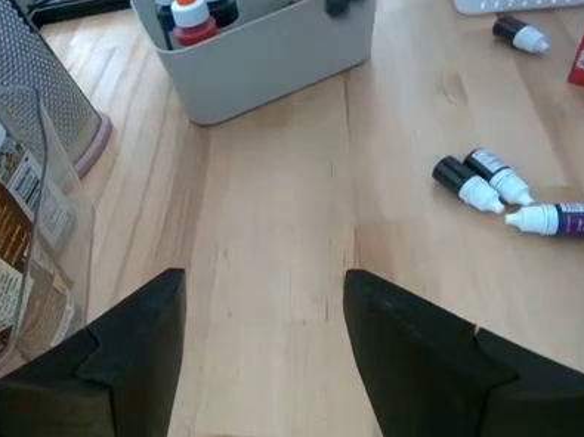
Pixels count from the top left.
- Does the tiny white-capped bottle located at <481, 161> come before or after the image centre in a left-to-right scan?
A: after
B: before
- A: after
- If the camera swivels sideways, in which direction, right or left, is the tiny white-capped bottle located at <481, 161> lost before it is ever centred?
A: right
B: left
- B: left
